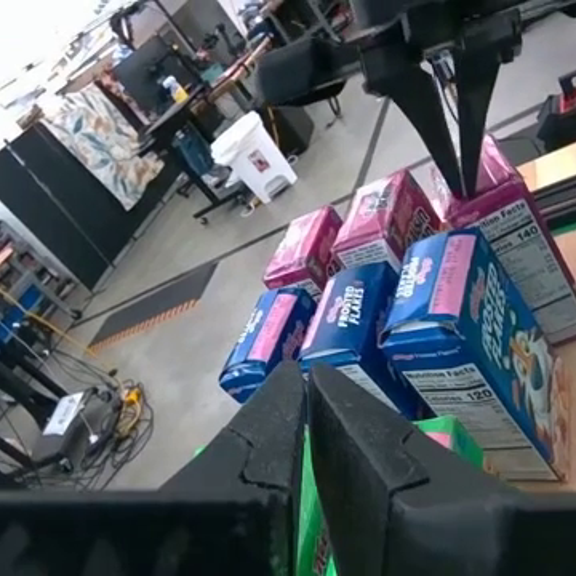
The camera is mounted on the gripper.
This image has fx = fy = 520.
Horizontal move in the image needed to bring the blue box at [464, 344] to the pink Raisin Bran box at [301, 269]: left.
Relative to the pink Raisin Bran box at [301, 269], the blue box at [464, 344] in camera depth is closer.
